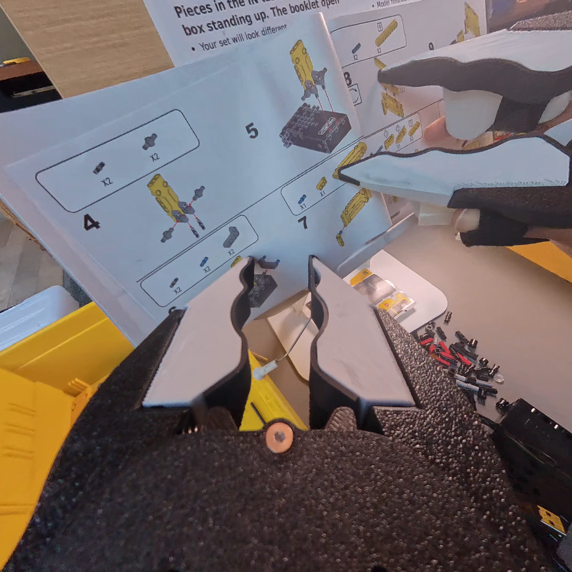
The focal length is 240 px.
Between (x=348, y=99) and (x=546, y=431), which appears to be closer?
(x=348, y=99)

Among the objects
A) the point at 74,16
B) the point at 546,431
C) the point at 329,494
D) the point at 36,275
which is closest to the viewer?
the point at 329,494

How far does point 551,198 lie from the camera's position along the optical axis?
0.102 metres

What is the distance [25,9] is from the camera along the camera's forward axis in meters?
0.092

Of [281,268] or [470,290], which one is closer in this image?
[281,268]

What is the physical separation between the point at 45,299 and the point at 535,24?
1299mm

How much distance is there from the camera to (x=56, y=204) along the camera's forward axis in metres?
0.102

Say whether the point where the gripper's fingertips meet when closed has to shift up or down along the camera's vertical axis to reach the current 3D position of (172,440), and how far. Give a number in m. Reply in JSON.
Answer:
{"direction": "down", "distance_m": 0.048}

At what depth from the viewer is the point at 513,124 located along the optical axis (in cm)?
14.7

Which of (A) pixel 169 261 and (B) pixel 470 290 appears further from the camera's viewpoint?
(B) pixel 470 290

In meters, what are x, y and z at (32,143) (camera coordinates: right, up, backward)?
(-0.101, 0.057, -0.096)

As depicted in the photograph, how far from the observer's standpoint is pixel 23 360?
26.1cm

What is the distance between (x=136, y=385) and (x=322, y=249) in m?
0.125

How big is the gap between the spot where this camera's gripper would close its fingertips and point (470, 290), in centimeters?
31.0

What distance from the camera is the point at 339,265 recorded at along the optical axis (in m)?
0.166

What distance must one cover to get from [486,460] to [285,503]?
4.5cm

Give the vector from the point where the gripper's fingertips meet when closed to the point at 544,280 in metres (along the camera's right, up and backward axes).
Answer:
(0.346, -0.007, -0.169)

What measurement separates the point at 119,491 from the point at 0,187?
12.2 cm

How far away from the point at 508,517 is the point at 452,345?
0.280 metres

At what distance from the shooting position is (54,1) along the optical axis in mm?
95

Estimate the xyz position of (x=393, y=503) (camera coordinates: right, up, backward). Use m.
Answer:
(0.019, -0.039, -0.043)

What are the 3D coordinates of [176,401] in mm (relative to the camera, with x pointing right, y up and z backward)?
(-29, -30, -63)

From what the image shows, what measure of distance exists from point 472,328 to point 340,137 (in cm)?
28.3

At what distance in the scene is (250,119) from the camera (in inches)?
5.00

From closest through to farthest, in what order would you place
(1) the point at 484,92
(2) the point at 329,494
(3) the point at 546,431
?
(2) the point at 329,494, (1) the point at 484,92, (3) the point at 546,431

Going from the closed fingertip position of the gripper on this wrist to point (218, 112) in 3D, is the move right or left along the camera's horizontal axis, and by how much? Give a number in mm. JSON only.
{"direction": "left", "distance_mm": 34}

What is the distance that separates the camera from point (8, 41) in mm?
1456
